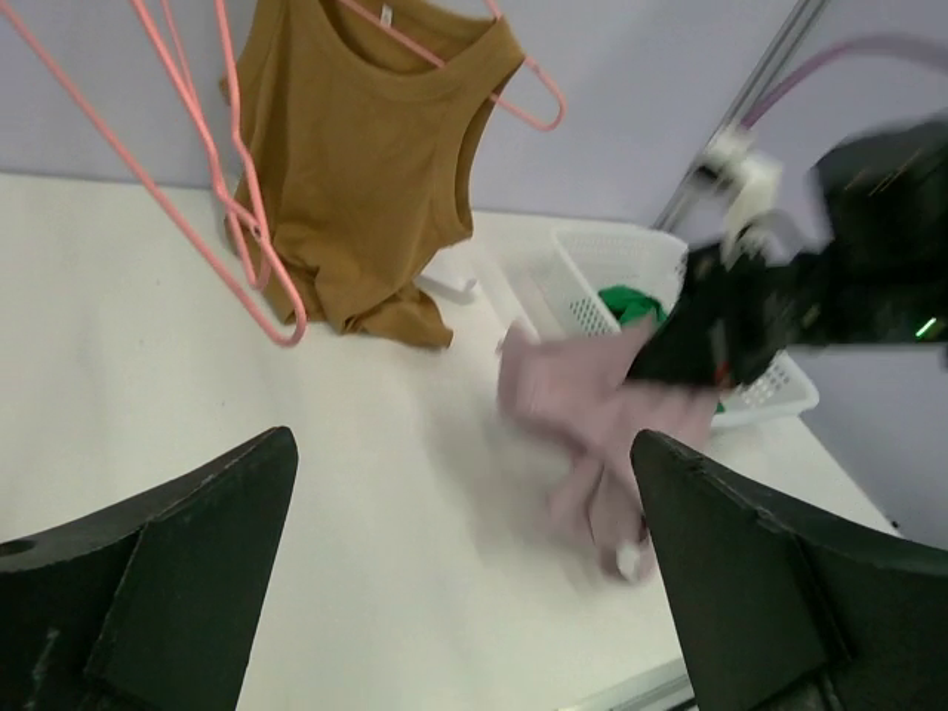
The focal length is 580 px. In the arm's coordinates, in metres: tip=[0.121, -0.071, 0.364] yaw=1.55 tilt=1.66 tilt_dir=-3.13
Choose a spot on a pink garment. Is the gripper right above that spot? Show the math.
Pink garment: pixel (565, 391)
Spot straight below the gripper: below the image
Offset right in the image ≈ 0.139 m
Offset up in the image ≈ 0.218 m
Image right, in the arm's axes = (cos(yaw), sin(yaw)) = (cos(1.55), sin(1.55)) = (0.021, 1.000)
Image up, in the arm's axes = (-sin(yaw), cos(yaw)) = (-1.000, 0.021)
Move = offset right · image right + offset up · image up = 0.139 · (0.021, 1.000) + 0.218 · (-1.000, 0.021) = (-0.215, 0.144) m
Target = tip + move = (0.121, -0.071) + (-0.215, 0.144) = (-0.094, 0.073) m
Distance to move = √((-0.215)² + 0.144²) = 0.259 m
Lined up (within 0.02 m)? 0.259 ≥ 0.02, so no
